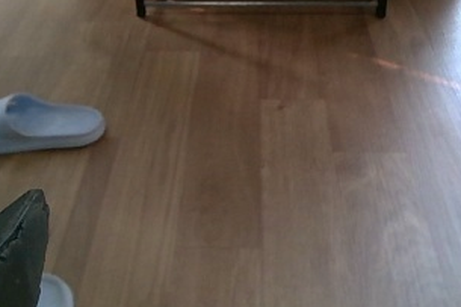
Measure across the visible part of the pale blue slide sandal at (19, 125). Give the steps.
Real size ~ 8.6 cm
Endpoints: (16, 94), (22, 151)
Size in the image = sqrt((22 - 16)**2 + (151 - 94)**2) = 57 px
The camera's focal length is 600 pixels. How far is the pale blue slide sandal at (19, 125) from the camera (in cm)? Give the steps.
Distance = focal length * real size / size in the image = 600 * 8.6 / 57 = 90.5 cm
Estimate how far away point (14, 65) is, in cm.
107.5
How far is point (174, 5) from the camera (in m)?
1.260
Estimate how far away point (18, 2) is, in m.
1.283
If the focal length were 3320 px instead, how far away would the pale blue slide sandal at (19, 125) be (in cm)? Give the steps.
Distance = focal length * real size / size in the image = 3320 * 8.6 / 57 = 500.9 cm
